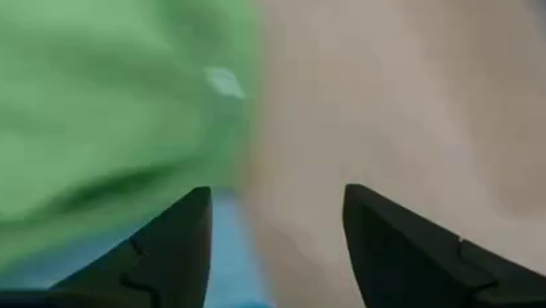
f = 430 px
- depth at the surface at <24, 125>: 18 centimetres.
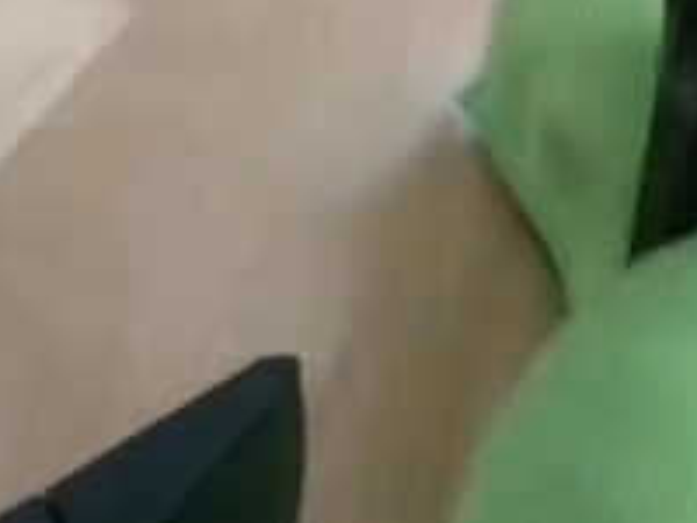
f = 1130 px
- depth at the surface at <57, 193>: 20 centimetres.
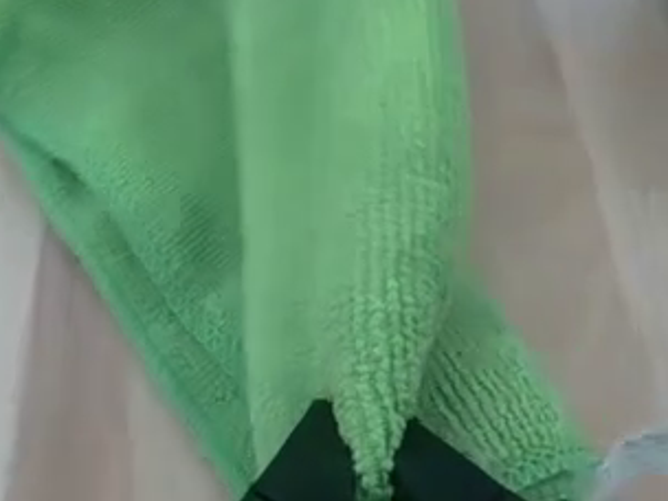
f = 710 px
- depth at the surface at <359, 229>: 11 centimetres.
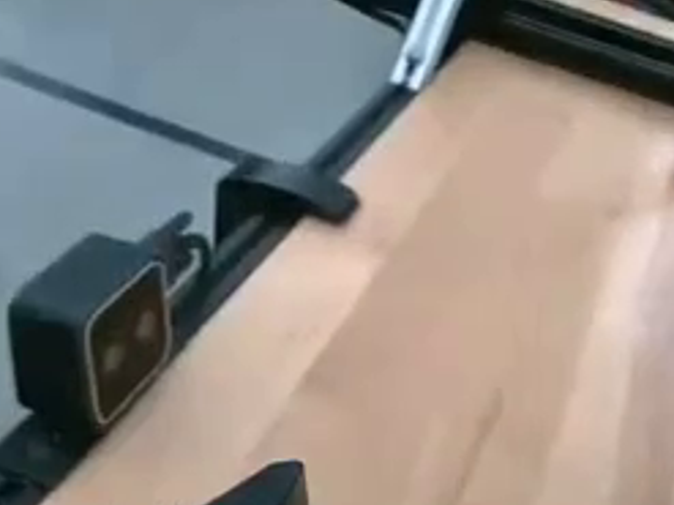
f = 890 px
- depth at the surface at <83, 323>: 26 centimetres.
